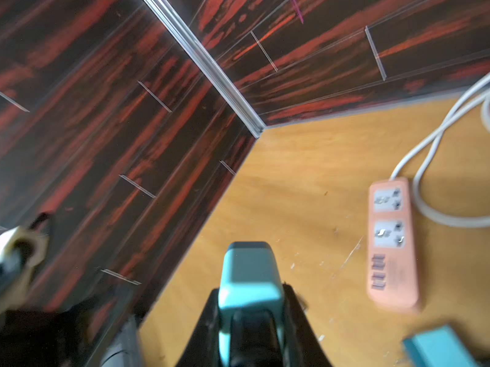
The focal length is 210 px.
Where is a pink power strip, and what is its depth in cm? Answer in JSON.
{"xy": [392, 279], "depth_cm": 23.7}
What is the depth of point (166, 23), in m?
0.597
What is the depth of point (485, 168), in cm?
26.0
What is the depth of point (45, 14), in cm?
46.6
